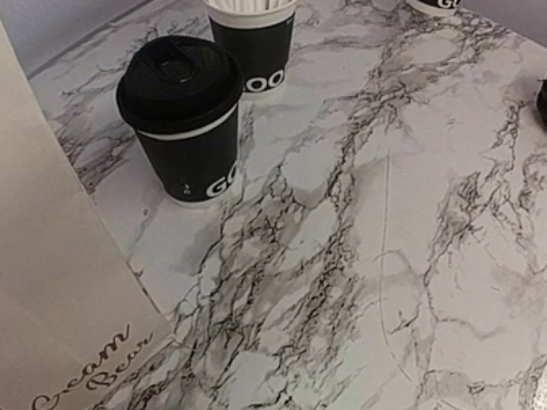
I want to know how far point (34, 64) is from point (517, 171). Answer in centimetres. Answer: 58.2
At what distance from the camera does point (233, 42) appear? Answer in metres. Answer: 0.392
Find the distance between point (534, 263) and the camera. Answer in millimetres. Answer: 334
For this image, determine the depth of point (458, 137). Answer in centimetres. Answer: 42.0
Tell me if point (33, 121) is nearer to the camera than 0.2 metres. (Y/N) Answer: Y
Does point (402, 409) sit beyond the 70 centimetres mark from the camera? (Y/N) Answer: N
